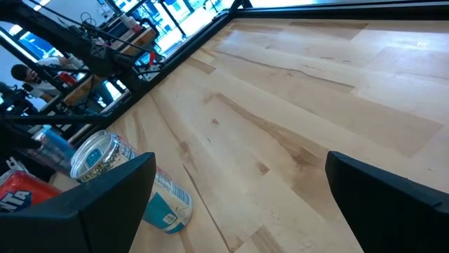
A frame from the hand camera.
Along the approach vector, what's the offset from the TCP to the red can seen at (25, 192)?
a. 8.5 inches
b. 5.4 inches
a.
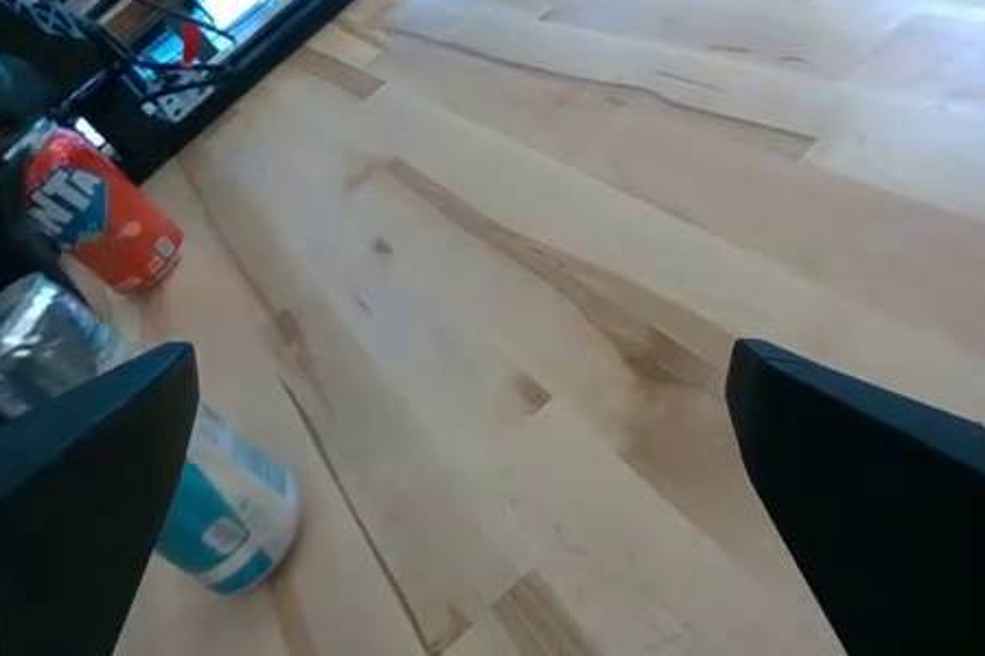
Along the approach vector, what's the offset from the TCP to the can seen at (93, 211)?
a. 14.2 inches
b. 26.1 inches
a.
